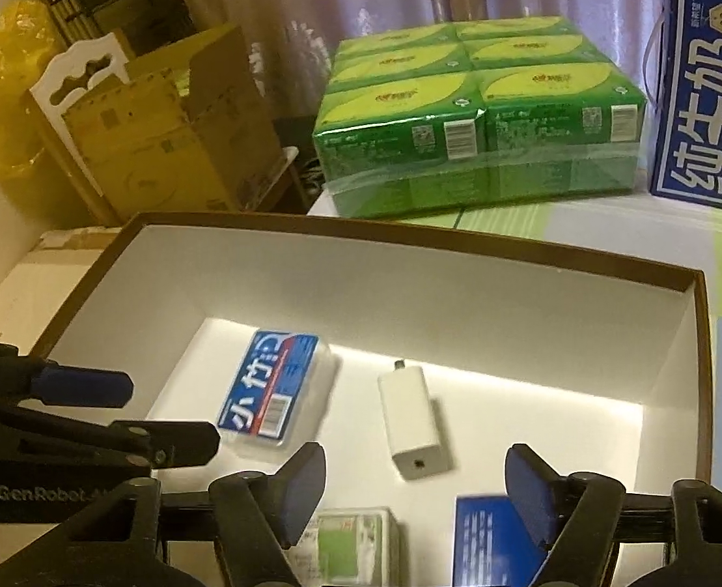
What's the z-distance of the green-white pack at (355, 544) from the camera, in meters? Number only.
0.218

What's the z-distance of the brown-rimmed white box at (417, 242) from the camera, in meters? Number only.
0.238

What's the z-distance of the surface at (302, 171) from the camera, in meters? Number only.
1.364

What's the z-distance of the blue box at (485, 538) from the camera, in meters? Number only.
0.174

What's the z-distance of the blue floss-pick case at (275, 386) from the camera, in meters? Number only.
0.295

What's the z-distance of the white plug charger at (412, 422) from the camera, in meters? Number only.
0.247

